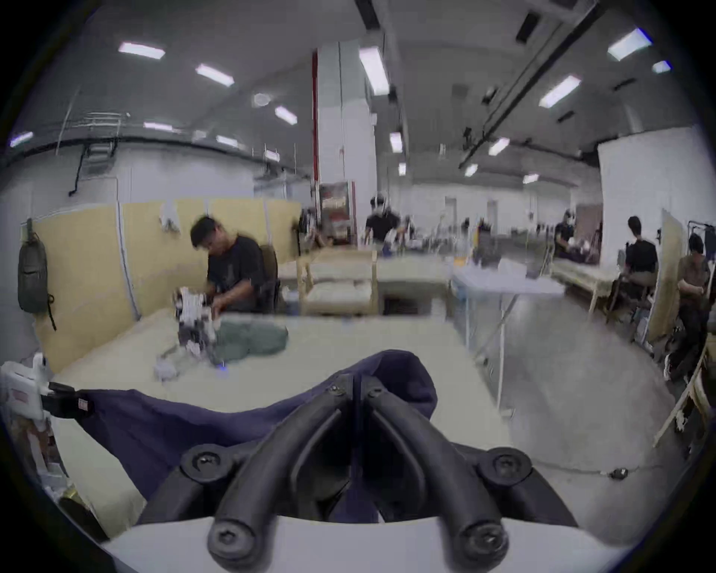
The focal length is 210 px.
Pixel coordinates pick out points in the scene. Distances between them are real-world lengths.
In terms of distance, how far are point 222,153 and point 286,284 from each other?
21.613ft

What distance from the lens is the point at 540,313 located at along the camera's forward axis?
1.920 metres

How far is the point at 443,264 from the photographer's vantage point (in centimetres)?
211.3

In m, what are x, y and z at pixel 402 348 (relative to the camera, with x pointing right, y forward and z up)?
(0.161, 0.743, -0.224)

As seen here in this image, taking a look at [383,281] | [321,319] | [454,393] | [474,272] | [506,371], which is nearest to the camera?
[454,393]

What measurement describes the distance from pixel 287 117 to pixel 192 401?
26.763 ft

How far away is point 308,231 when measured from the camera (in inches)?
132.55

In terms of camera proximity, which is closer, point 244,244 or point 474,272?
point 474,272

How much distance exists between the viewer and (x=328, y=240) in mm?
3281

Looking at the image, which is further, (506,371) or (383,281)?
(383,281)

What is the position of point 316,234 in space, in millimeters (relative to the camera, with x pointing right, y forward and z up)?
(-655, 3224, 833)

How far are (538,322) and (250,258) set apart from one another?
2.789 metres

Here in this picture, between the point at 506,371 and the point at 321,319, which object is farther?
the point at 506,371

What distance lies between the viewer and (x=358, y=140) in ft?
11.238

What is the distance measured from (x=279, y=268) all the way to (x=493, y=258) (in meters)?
2.166

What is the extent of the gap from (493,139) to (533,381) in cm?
707.1

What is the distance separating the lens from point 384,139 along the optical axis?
718.2 cm

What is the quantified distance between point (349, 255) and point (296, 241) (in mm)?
2056

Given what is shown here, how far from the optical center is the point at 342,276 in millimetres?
1855

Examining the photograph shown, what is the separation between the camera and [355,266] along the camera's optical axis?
2181 mm

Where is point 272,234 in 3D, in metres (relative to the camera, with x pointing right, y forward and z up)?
(-1.248, 2.869, 0.766)

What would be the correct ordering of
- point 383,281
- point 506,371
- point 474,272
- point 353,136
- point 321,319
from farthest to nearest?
point 353,136, point 383,281, point 506,371, point 321,319, point 474,272

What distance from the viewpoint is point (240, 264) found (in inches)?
50.92
